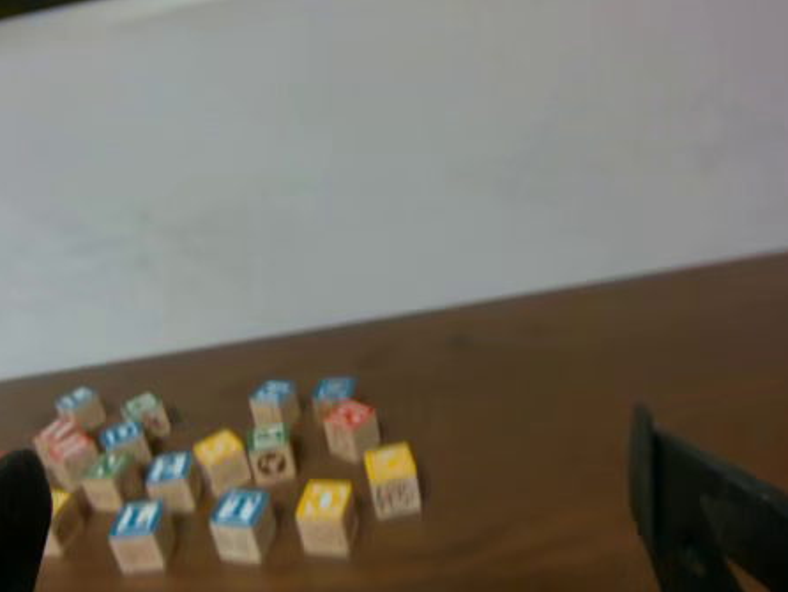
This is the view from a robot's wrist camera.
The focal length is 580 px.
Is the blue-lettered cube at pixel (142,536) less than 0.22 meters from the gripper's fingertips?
No.
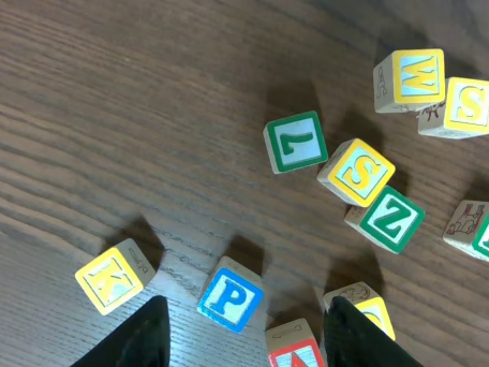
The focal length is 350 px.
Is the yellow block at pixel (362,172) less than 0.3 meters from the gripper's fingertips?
Yes.
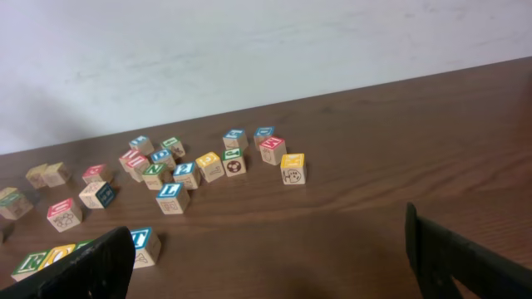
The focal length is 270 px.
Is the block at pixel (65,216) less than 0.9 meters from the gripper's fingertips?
Yes.
